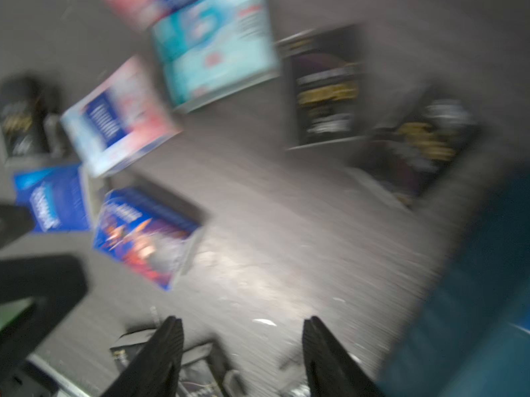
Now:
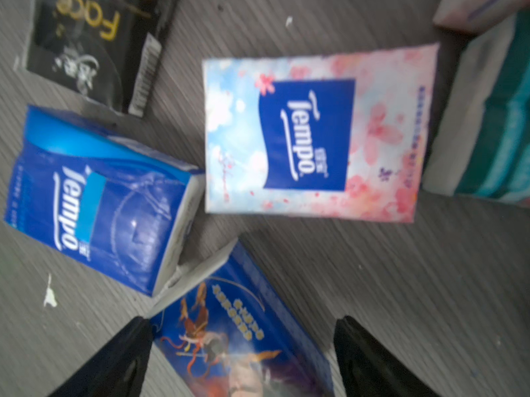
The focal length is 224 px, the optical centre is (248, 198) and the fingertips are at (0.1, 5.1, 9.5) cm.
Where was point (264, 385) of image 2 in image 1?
[152, 239]
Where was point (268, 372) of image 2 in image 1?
[150, 231]
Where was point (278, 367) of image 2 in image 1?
[153, 226]
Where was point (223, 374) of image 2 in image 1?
[133, 245]
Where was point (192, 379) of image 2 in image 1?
[123, 257]
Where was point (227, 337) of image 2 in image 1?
[126, 224]
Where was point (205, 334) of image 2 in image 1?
[117, 229]
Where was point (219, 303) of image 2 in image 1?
[116, 210]
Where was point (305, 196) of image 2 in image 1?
[118, 145]
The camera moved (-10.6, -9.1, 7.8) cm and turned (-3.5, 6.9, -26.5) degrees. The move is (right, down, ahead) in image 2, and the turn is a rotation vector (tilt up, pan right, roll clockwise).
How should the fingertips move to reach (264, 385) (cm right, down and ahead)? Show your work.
Same point in image 1: (152, 239)
Lens distortion: small
Corrected for the turn = (152, 239) rotated by (3.5, -6.9, 26.5) degrees = (114, 171)
Shift in y = 171 - 385 = -214 px
Pixels from centre = 171 - 198 = -27 px
Depth = (focal length * move down - pixels from centre * move ahead) / shift = (224 * (-9.1) - (-27) * 7.8) / (-214) = (-2038.4 - (-210.6)) / (-214) = -1827.8 / (-214) = 8.5 cm
Right of the camera ≈ 0.7 cm
Down from the camera ≈ 6.7 cm
Offset = (right, down, depth) - fingertips = (0.7, 6.7, 8.5) - (0.1, 5.1, 9.5) = (0.6, 1.6, -1.0) cm
Between the fingers? maybe
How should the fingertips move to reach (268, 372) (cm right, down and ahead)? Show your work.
Same point in image 1: (150, 231)
Lens distortion: small
Corrected for the turn = (150, 231) rotated by (3.5, -6.9, 26.5) degrees = (115, 163)
Shift in y = 163 - 372 = -209 px
Pixels from centre = 163 - 198 = -35 px
Depth = (focal length * move down - pixels from centre * move ahead) / shift = (224 * (-9.1) - (-35) * 7.8) / (-209) = (-2038.4 - (-273)) / (-209) = -1765.4 / (-209) = 8.4 cm
Right of the camera ≈ 0.8 cm
Down from the camera ≈ 6.1 cm
Offset = (right, down, depth) - fingertips = (0.8, 6.1, 8.4) - (0.1, 5.1, 9.5) = (0.7, 1.0, -1.1) cm
Between the fingers? yes
